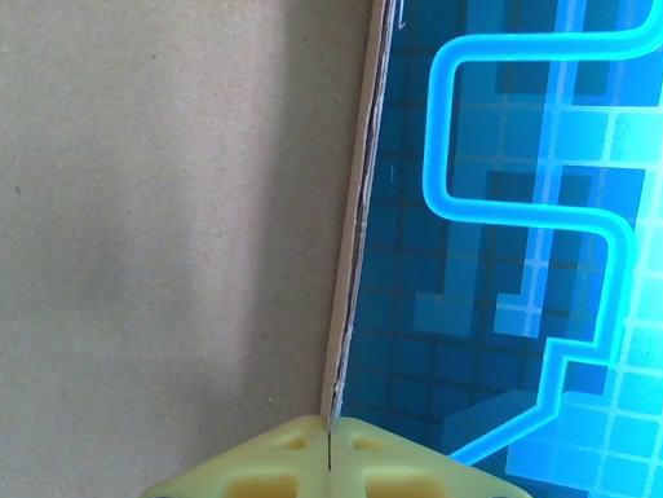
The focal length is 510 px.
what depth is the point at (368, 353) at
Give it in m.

~0.443 m

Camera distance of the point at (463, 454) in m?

~0.440 m

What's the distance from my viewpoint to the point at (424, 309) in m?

~0.417 m

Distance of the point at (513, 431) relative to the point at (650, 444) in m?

~0.100 m

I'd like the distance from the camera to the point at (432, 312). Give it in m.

~0.416 m

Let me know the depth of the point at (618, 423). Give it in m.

~0.394 m

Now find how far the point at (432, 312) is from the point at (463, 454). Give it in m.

~0.134 m

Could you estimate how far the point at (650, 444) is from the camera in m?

~0.391 m

